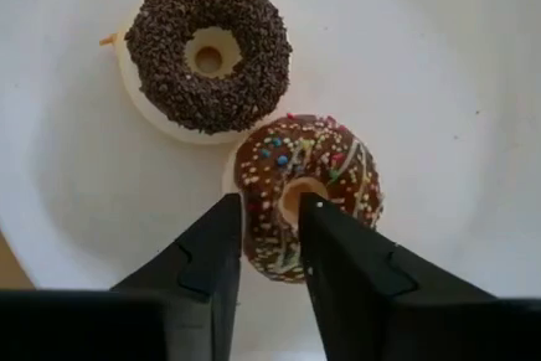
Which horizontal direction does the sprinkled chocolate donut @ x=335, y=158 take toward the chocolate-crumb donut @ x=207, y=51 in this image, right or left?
Left
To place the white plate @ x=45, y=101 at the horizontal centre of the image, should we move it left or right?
Right
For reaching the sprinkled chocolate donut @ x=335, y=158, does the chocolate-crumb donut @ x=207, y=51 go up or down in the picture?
Down
